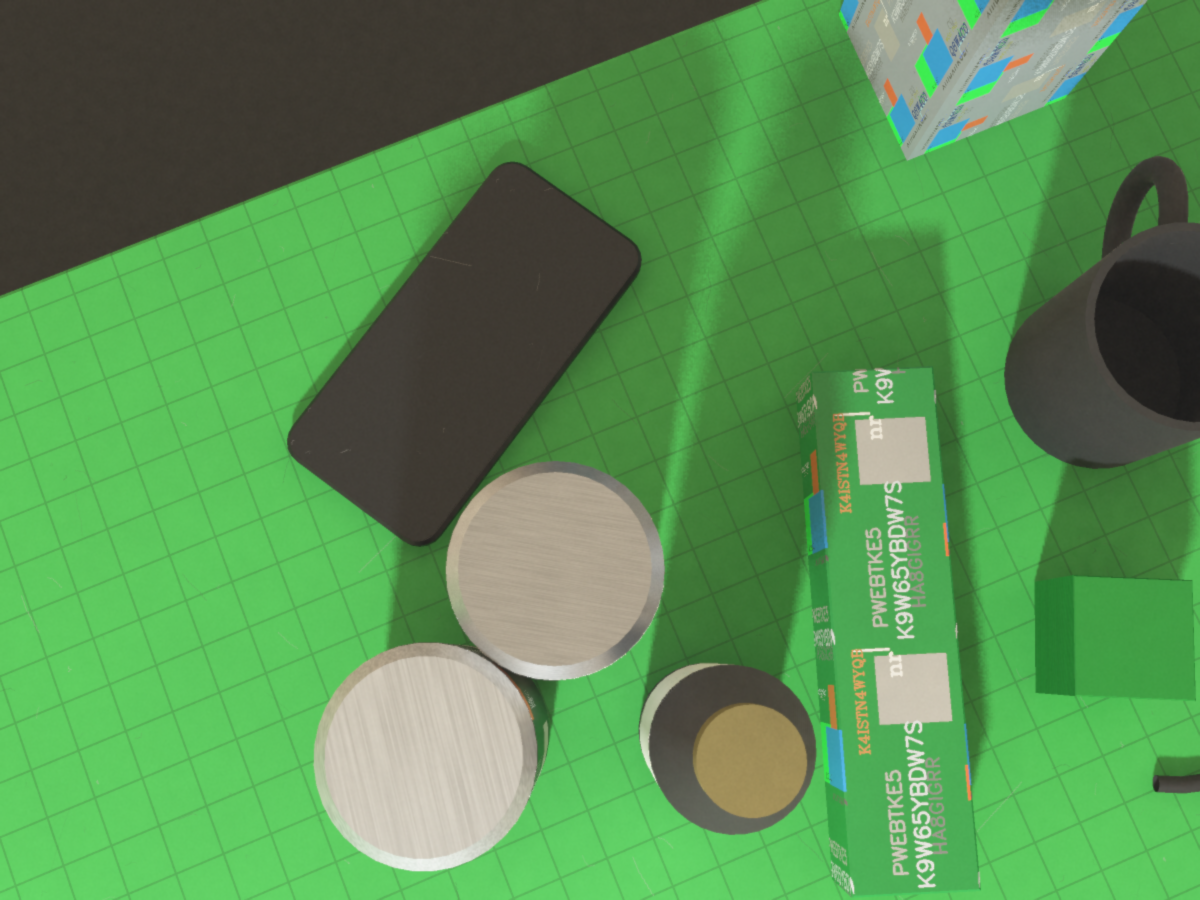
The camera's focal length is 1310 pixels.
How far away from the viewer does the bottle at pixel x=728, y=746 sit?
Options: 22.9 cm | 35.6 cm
35.6 cm
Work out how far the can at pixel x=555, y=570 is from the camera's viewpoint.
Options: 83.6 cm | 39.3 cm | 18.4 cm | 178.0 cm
39.3 cm
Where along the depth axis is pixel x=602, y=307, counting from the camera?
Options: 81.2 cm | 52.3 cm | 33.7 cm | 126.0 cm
52.3 cm
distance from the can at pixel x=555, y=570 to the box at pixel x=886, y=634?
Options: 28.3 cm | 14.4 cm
14.4 cm
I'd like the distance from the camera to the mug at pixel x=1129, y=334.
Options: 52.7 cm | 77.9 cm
52.7 cm
